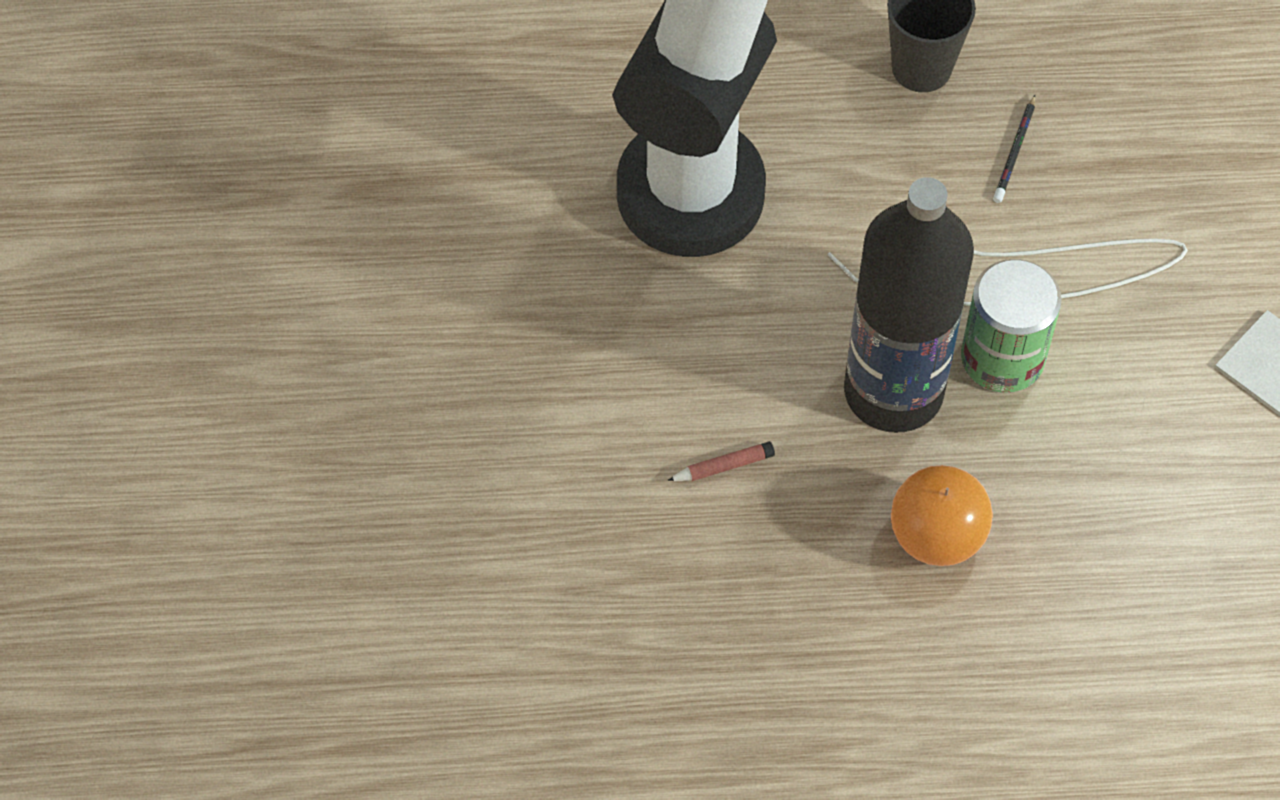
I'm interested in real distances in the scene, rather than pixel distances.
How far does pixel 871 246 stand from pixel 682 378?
283 mm

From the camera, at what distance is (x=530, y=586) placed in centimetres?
230.7

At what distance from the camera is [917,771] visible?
2.230m

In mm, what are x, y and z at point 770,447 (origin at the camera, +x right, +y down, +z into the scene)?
(112, 41, 2355)

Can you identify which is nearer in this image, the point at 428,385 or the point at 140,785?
the point at 140,785

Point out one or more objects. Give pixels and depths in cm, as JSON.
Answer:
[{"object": "marker", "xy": [725, 462], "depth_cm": 234.9}, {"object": "cup", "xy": [927, 40], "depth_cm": 246.1}]

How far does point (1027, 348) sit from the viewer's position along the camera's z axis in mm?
2326

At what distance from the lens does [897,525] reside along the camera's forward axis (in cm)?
228.2

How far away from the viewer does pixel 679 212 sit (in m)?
2.444

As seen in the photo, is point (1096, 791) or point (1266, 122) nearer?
point (1096, 791)

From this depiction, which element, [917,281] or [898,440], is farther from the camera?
[898,440]

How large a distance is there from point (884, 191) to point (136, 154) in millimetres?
682

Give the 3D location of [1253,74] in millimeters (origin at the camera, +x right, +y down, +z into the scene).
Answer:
(570, -302, 2560)

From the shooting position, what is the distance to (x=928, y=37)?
2.563 metres

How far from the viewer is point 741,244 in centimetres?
246.9

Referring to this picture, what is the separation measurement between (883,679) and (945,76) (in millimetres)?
596

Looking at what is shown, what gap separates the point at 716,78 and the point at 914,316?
0.259 meters

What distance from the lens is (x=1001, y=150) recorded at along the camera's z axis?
99.14 inches
